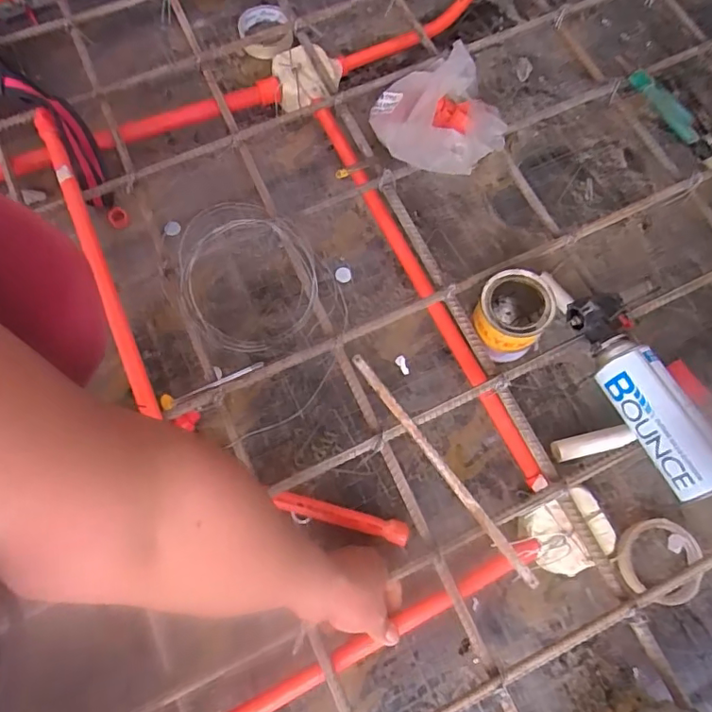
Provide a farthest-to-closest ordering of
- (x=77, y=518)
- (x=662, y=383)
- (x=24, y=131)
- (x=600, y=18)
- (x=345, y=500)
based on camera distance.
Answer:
(x=600, y=18) → (x=24, y=131) → (x=345, y=500) → (x=662, y=383) → (x=77, y=518)

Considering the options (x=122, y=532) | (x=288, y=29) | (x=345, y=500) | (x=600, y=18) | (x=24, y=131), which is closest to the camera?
(x=122, y=532)

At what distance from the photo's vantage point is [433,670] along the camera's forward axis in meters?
0.604

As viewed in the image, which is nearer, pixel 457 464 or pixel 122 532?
pixel 122 532

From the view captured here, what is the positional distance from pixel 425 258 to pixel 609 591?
443 millimetres

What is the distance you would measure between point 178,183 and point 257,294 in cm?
21.3

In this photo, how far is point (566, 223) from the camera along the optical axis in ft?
2.577

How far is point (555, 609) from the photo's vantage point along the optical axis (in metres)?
0.615

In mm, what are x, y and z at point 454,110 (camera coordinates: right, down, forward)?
(137, -343, 737)

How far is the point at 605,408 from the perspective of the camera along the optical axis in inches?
26.88

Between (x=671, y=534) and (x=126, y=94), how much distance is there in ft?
3.189

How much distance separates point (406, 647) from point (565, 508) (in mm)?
238

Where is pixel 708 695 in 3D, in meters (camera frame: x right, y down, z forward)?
(0.440, 0.423, 0.682)

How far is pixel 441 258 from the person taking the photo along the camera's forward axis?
749 mm

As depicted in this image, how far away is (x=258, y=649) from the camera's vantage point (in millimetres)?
536

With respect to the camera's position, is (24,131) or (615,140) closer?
(24,131)

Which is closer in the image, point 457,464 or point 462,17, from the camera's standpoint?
point 457,464

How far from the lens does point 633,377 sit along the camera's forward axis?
58.4 cm

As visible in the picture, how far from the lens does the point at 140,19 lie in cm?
86.9

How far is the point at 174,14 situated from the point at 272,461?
0.725 metres

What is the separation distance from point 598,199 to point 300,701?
0.772 meters

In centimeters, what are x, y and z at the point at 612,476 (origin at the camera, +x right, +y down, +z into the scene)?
(32.1, 15.1, 67.7)

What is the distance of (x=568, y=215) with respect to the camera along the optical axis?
0.791m
